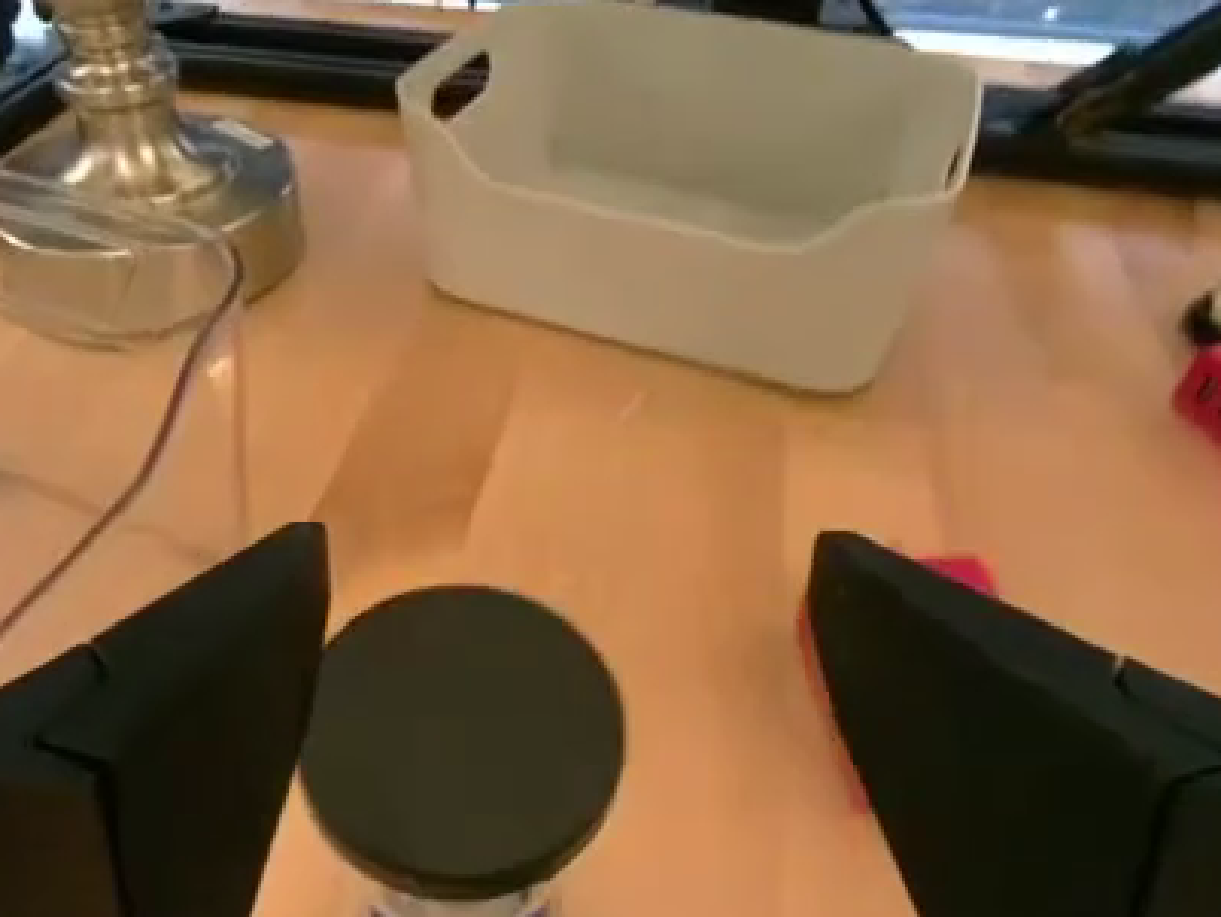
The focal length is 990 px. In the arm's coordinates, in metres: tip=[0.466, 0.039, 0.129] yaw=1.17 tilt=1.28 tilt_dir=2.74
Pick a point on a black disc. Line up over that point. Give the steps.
Black disc: at (469, 727)
Spot straight below the gripper: (544, 763)
Error right in the picture ≈ -0.010 m
Error up in the picture ≈ 0.006 m
Picture right, in the arm's axes = (cos(yaw), sin(yaw)) = (cos(1.17), sin(1.17)) = (0.390, 0.921)
Picture up, in the arm's axes = (-sin(yaw), cos(yaw)) = (-0.921, 0.390)
Move = error right · picture right + error up · picture up = -0.010 · (0.390, 0.921) + 0.006 · (-0.921, 0.390) = (-0.009, -0.007) m
Goal = tip + move = (0.466, 0.039) + (-0.009, -0.007) = (0.457, 0.032) m
Distance to move = √((-0.009)² + (-0.007)²) = 0.011 m
Lined up before moving (within 0.02 m)? 0.011 < 0.02, so yes
